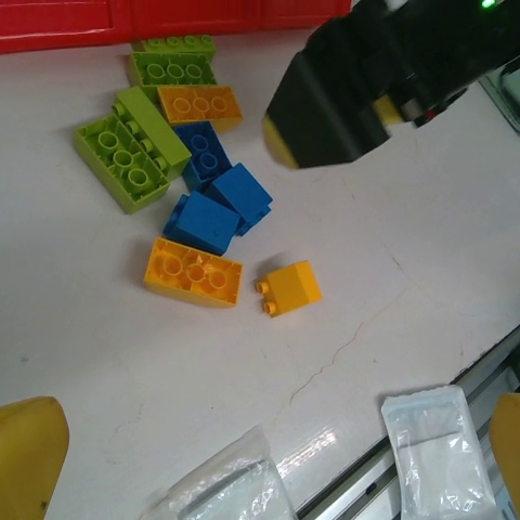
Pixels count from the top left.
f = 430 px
[request] Spin the picture half a turn in its own plane. Which side of the lime green brick near (177, 43) is the yellow brick near (289, 287) on then, left or right?
[reply] Left
[request] If a pointer landed on the yellow brick near (289, 287) when it was meant for the blue brick near (200, 224), which direction would correct it, left or right?
[reply] Left
[request] Which side of the photo, bottom or top, should a crop start from so that the lime green brick near (177, 43) disappears before the blue brick near (200, 224)?
[reply] Top
[request] If pixels are streamed from the bottom row upward, does the lime green brick near (177, 43) arrive before the yellow brick near (289, 287)?
[reply] No
[request] Would panning the wrist camera slightly right bring the lime green brick near (177, 43) nearer the image centre?
[reply] No
